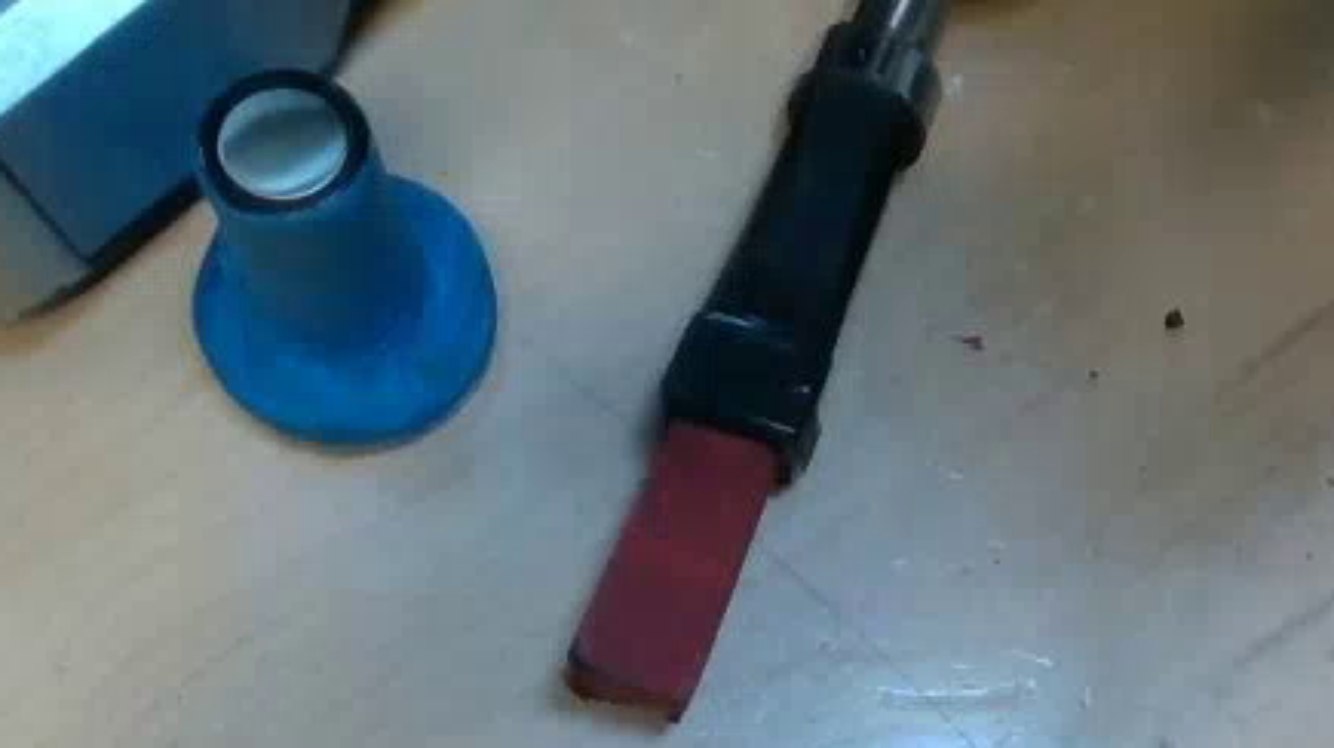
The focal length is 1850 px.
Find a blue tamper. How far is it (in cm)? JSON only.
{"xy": [345, 308], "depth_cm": 29.7}
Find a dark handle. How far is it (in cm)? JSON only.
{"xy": [752, 360], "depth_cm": 31.2}
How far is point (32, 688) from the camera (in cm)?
31.1
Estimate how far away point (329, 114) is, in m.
0.27
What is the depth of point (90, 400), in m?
0.33
